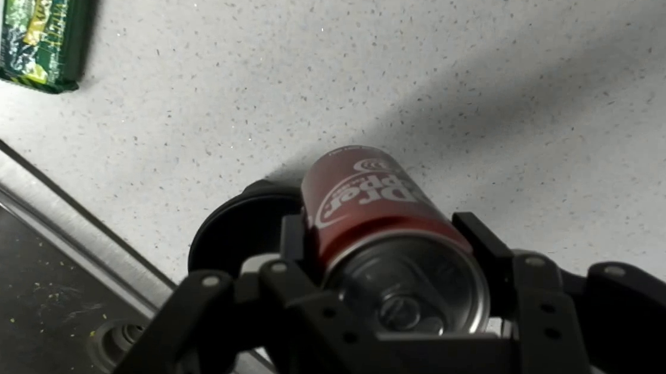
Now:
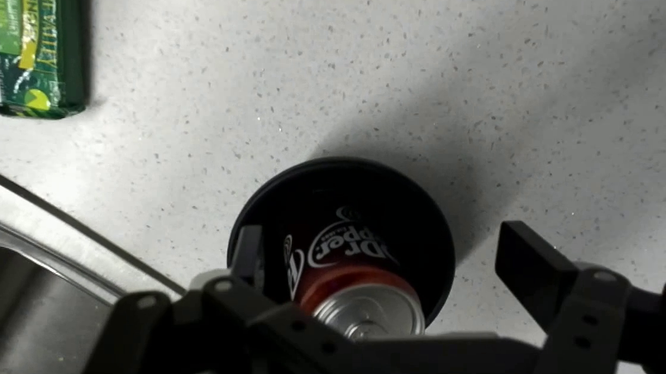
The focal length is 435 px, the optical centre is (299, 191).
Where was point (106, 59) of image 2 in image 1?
[105, 46]
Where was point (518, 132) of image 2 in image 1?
[438, 181]
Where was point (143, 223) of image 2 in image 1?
[111, 192]
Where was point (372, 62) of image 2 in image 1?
[337, 102]
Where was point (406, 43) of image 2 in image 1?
[368, 94]
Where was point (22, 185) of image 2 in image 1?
[0, 138]
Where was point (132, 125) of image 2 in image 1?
[117, 108]
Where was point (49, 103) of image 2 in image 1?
[46, 79]
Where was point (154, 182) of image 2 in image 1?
[128, 160]
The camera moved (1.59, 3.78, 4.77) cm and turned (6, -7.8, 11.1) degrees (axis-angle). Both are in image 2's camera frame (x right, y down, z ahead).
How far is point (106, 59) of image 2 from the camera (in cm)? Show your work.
In image 1: (105, 46)
Lens distortion: small
Without the rotation = (105, 46) rotated by (-6, 7.8, -11.1) degrees = (158, 132)
Disparity in y = 132 - 59 = 73 px
Pixels from centre = 132 - 191 = -59 px
Depth = (focal length × move down - pixels from centre × move ahead) / disparity = (435 × 3.78 - (-59) × 4.77) / 73 = (1644.3 - (-281.43)) / 73 = 1925.73 / 73 = 26.4 cm
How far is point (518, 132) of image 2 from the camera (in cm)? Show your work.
In image 1: (438, 181)
Lens distortion: small
Without the rotation = (438, 181) rotated by (-6, 7.8, -11.1) degrees = (506, 193)
Disparity in y = 193 - 132 = 61 px
Pixels from centre = 193 - 191 = 2 px
Depth = (focal length × move down - pixels from centre × move ahead) / disparity = (435 × 3.78 - 2 × 4.77) / 61 = (1644.3 - 9.54) / 61 = 1634.76 / 61 = 26.8 cm
